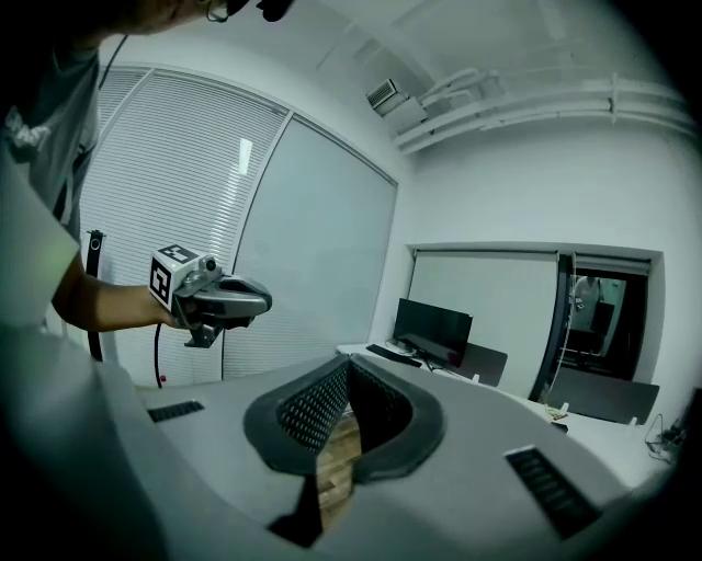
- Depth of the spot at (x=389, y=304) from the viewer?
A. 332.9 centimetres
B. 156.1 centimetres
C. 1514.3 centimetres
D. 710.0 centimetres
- B
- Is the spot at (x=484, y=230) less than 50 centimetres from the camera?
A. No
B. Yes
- A
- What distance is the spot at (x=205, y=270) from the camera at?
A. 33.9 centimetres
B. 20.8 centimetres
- B
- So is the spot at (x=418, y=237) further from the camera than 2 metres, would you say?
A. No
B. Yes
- A
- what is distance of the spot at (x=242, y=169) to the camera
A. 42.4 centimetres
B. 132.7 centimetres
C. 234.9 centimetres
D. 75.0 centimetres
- D
